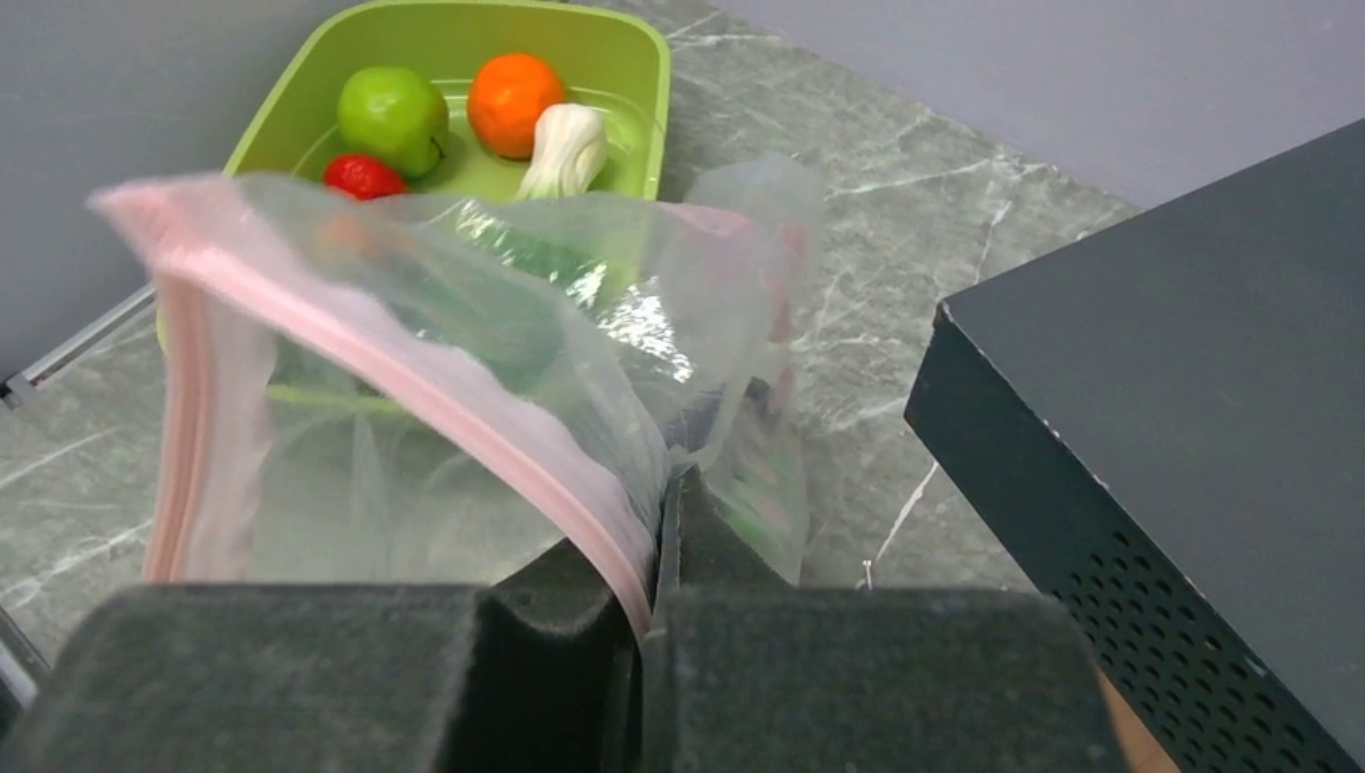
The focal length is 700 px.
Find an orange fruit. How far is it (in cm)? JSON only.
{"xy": [514, 89], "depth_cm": 52.9}
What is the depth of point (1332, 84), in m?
0.43
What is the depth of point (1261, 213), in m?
0.16
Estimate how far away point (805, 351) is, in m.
0.48
